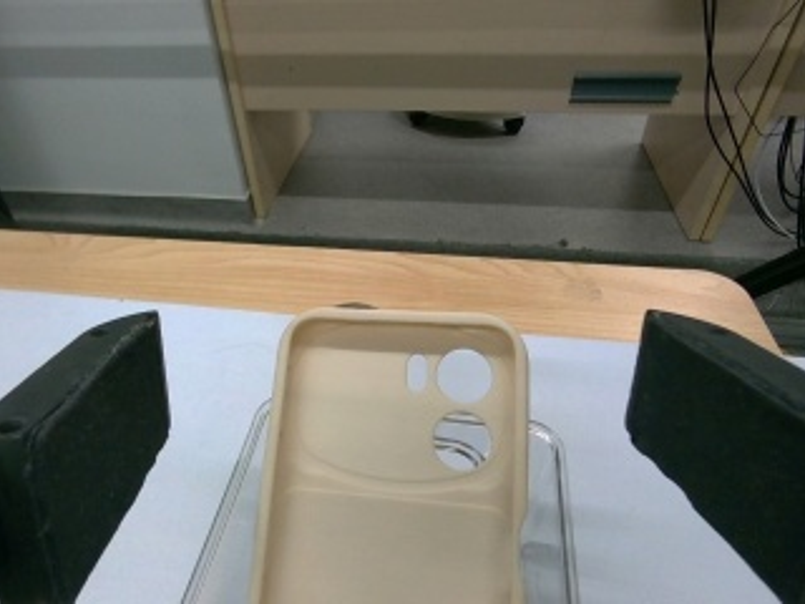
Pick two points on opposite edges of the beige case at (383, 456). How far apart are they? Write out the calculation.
True size ≈ 8.1 cm
Edge pixels: (265, 456), (527, 456)
Apparent size = 527 - 265 = 262 px
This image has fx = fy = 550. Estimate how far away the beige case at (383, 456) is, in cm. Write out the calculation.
Distance from the camera = focal length * true size / apparent size = 550 * 8.1 / 262 = 17.0 cm
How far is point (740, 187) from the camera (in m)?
1.342
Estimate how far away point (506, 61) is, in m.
1.194
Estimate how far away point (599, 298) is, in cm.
34.7
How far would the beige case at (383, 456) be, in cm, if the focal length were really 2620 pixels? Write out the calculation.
Distance from the camera = focal length * true size / apparent size = 2620 * 8.1 / 262 = 81.0 cm
